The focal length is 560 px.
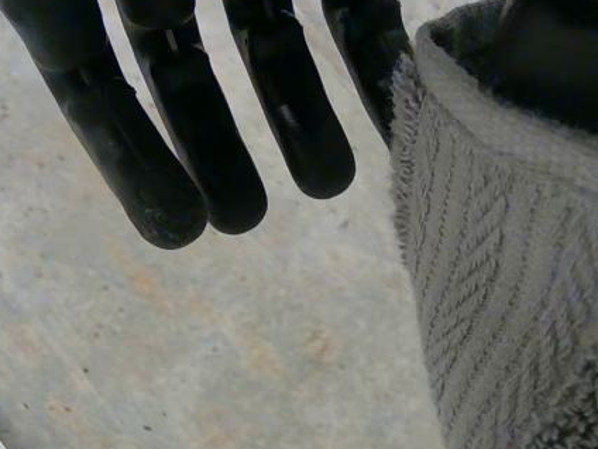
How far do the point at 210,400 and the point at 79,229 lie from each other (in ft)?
0.811

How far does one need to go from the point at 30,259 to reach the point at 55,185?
0.294ft

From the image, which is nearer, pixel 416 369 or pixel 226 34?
pixel 416 369

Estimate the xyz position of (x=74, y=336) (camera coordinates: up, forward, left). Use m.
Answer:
(-0.125, 0.623, 0.249)

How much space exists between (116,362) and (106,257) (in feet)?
0.387

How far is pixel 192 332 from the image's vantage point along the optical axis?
0.618 meters

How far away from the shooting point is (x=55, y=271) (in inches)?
25.18

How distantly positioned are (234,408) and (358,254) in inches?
8.55

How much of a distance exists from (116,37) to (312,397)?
19.50 inches

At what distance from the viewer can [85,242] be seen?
0.646 m

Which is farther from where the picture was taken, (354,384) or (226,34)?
(226,34)

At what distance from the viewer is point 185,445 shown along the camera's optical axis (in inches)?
23.34

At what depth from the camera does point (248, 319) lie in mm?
618

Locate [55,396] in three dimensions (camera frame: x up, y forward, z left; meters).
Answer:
(-0.187, 0.610, 0.265)

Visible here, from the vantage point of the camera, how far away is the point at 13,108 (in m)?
0.686

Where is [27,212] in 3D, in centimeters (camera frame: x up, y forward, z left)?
(1.4, 65.7, 31.4)

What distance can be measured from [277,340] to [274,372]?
0.110 feet

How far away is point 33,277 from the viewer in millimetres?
640

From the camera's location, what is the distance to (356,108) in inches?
26.33

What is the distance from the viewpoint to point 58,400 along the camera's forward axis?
0.609 metres
